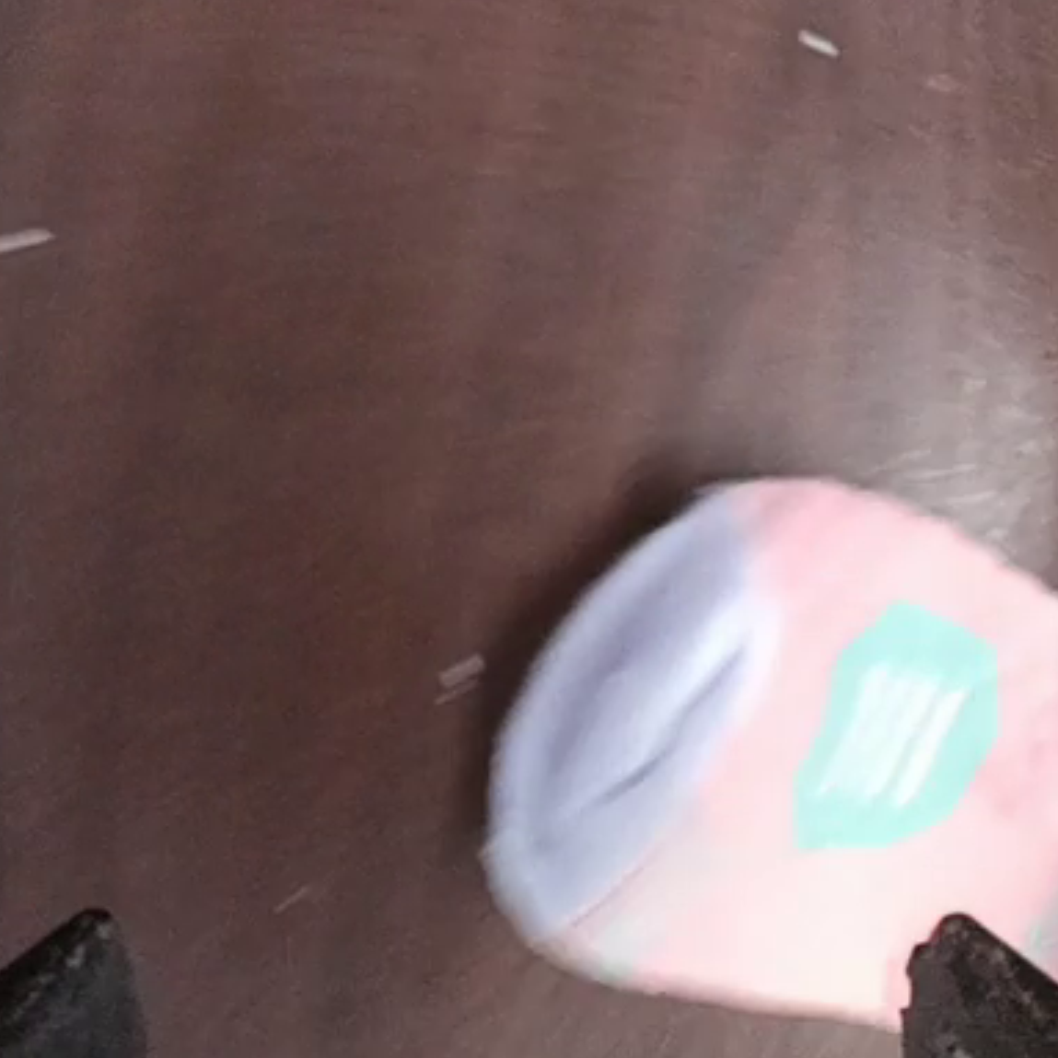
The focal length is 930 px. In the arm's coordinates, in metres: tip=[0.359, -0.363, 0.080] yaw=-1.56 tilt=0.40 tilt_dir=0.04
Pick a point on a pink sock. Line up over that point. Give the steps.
Pink sock: at (810, 733)
Where the gripper would land: (527, 822)
Offset right in the picture ~ 0.047 m
Offset up in the picture ~ 0.012 m
Picture right, in the arm's axes = (cos(yaw), sin(yaw)) = (cos(-1.56), sin(-1.56)) = (0.011, -1.000)
Picture up, in the arm's axes = (-sin(yaw), cos(yaw)) = (1.000, 0.011)
Move = offset right * picture right + offset up * picture up = 0.047 * (0.011, -1.000) + 0.012 * (1.000, 0.011) = (0.013, -0.047) m
Target = tip + move = (0.359, -0.363) + (0.013, -0.047) = (0.372, -0.410) m
Distance to move = sqrt(0.013**2 + (-0.047)**2) = 0.049 m
Lined up before moving (within 0.02 m)? 0.049 >= 0.02, so no
